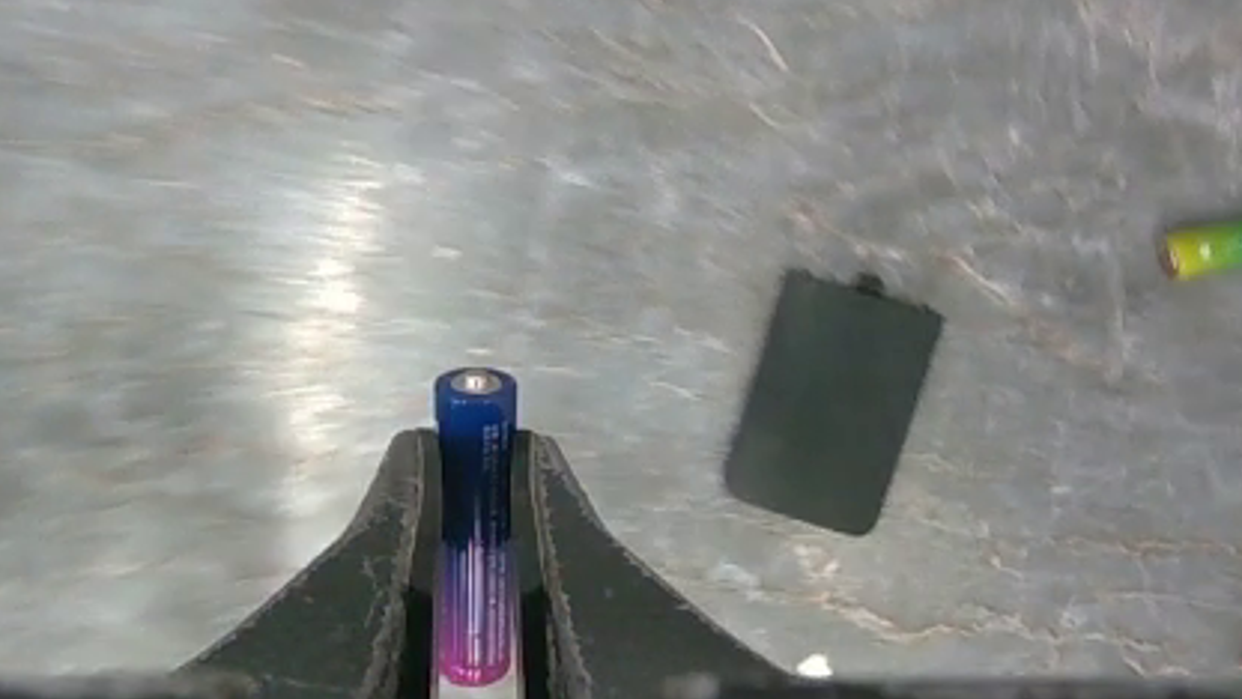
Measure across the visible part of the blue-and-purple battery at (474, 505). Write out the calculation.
True span ≈ 4.3 cm
Opposite edges: (474, 368), (474, 685)
Apparent span = 685 − 368 = 317 px
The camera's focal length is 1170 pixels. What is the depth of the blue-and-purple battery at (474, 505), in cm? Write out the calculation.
Depth = focal length × true span ÷ apparent span = 1170 × 4.3 ÷ 317 = 15.9 cm
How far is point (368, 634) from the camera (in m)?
0.085
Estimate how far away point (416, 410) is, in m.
0.296
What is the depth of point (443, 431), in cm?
14.6
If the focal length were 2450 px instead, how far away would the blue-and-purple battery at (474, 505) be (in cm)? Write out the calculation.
Depth = focal length × true span ÷ apparent span = 2450 × 4.3 ÷ 317 = 33.2 cm
